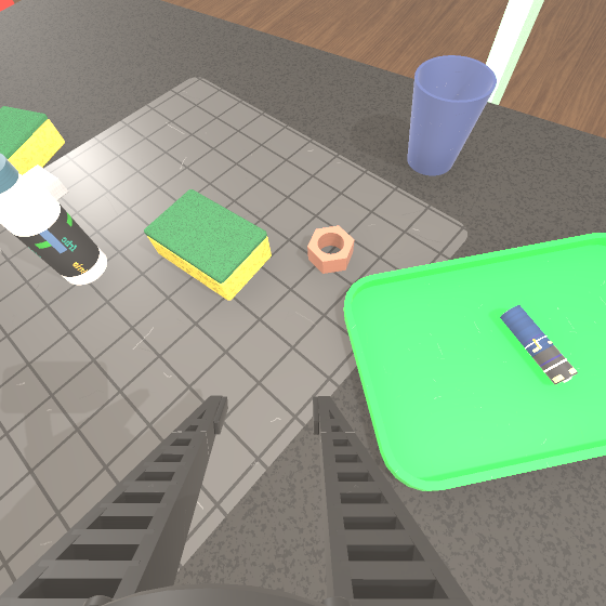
Does the battery at (538,345) or point (528,528) sit farther from the camera?
The battery at (538,345).
Please compare point (359,21) and the sponge at (210,242) and say which is nearer to the camera.
The sponge at (210,242).
Can you tell if the tray at (473,367) is more than 5 in away from the camera? Reply YES or NO.
YES.
Checking: how far is point (27,440) from my camera right now?
About 11.6 in.
From the cup at (444,117), how far is the nut at (334,240)?
About 5.8 in.
distance from camera to the cup at (444,117)?
About 13.3 in.
